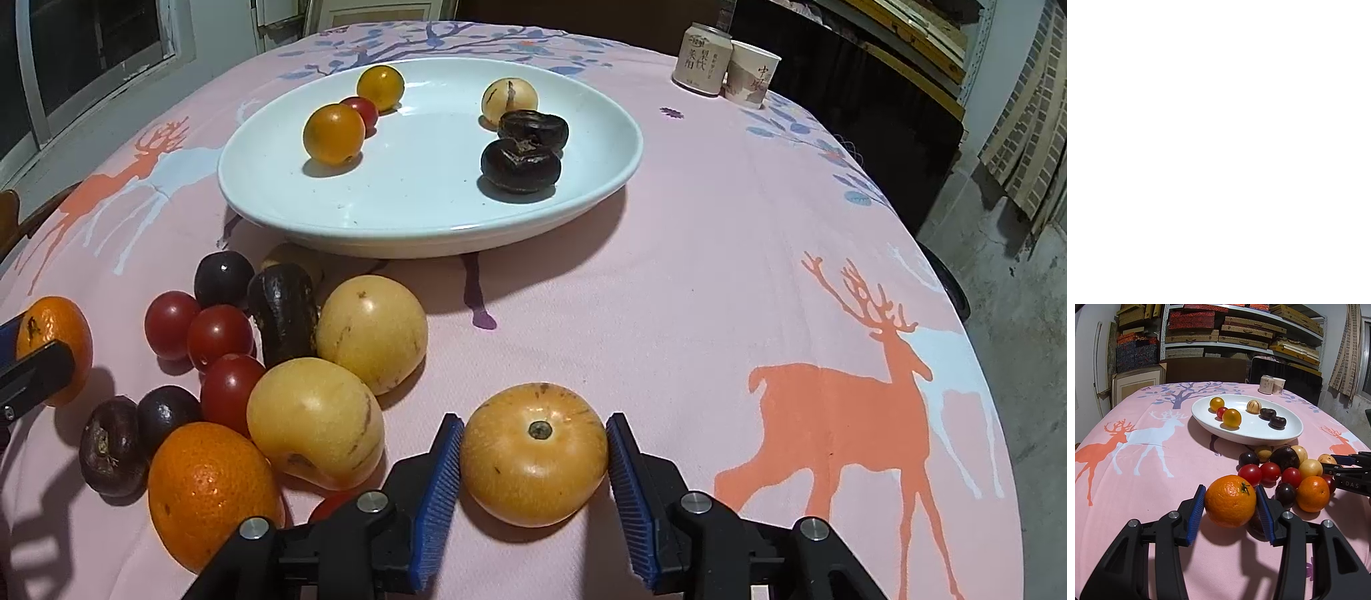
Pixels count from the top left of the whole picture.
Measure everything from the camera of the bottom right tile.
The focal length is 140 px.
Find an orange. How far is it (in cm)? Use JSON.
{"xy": [1229, 501], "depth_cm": 9.9}
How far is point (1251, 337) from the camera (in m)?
1.08
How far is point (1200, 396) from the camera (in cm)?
46.6
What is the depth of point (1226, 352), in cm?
120.6
